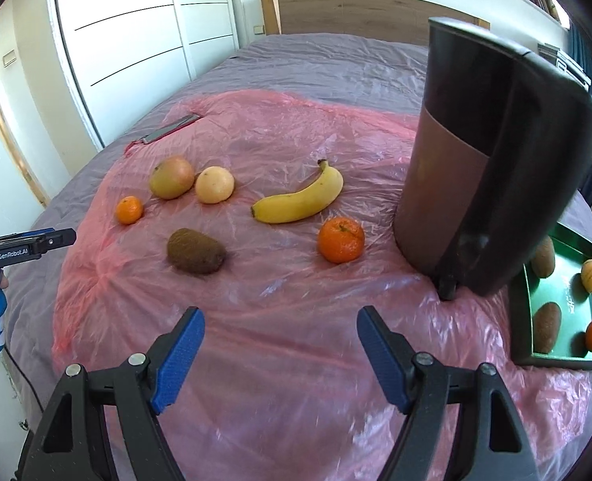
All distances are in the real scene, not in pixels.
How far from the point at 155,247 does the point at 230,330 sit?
15.3 cm

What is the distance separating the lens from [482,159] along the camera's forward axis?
0.395 feet

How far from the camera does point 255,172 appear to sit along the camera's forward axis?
1.071 feet

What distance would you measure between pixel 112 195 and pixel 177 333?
396mm

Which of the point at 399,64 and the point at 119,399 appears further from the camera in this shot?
the point at 399,64

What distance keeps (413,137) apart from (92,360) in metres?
0.550

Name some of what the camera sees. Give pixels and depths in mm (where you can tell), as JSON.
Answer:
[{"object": "green tray", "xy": [526, 327]}, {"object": "mandarin", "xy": [341, 238], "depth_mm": 234}, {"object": "tall dark brown container", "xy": [482, 156], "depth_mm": 119}]

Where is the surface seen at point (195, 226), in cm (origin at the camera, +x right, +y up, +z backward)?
(-12.4, 1.8, -28.6)

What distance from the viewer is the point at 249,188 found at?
31.2 centimetres

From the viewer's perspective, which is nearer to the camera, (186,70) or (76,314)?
(76,314)

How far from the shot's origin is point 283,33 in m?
1.244

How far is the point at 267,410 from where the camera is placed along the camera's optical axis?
0.146 metres

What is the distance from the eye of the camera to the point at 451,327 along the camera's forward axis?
0.567 ft

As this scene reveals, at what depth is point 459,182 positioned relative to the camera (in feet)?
0.485

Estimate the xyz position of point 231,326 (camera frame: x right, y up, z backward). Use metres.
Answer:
(-0.054, -0.073, -0.195)

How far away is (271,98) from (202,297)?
1.466 ft

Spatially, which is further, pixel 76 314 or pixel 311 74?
pixel 311 74

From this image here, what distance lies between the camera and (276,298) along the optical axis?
0.212 m
